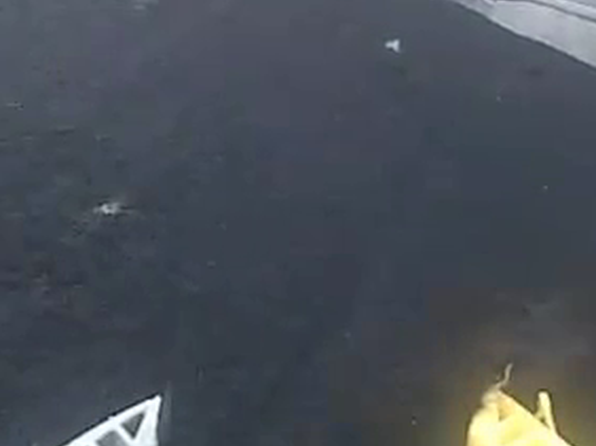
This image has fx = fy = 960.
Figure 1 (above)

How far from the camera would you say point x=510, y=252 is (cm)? around 31.9 cm
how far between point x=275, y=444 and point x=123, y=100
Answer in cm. around 13.9 cm
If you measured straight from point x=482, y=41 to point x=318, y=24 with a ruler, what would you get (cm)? around 7.5 cm
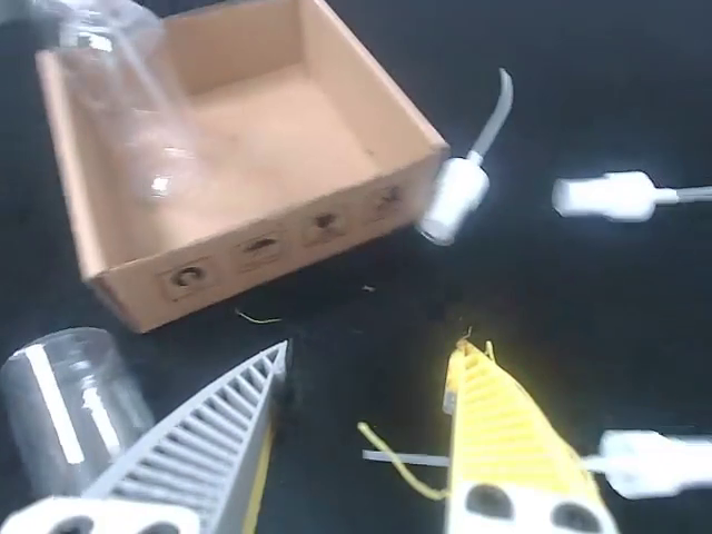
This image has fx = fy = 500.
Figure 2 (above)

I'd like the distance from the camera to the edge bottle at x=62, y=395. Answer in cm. around 19.2 cm
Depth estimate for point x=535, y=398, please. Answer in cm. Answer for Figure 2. around 21.8 cm
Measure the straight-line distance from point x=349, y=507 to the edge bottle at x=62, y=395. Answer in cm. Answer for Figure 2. around 11.8 cm
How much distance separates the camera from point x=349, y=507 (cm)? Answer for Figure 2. around 19.8 cm
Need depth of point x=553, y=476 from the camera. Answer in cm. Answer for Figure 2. around 8.3 cm
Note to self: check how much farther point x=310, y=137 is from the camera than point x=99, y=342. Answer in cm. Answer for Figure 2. around 8.8 cm
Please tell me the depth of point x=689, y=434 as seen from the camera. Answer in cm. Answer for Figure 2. around 20.8 cm
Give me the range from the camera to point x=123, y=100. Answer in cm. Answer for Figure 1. around 32.5 cm
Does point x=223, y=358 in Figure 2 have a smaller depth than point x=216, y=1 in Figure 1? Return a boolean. true
